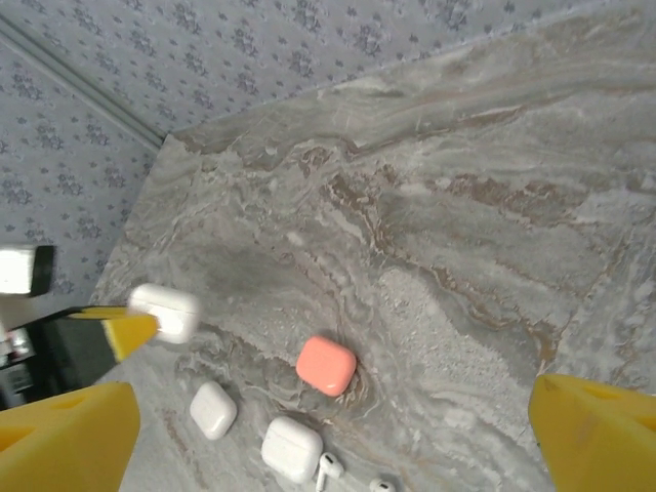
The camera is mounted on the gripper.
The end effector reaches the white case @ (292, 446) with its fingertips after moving 1.3 inches to the left, 9.3 inches down and 6.8 inches forward.
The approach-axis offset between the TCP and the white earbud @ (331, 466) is 6.1 inches.
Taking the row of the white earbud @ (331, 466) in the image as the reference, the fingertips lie above it.
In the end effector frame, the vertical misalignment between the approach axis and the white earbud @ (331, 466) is 9.4 inches down.
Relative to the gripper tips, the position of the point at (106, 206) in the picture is higher.
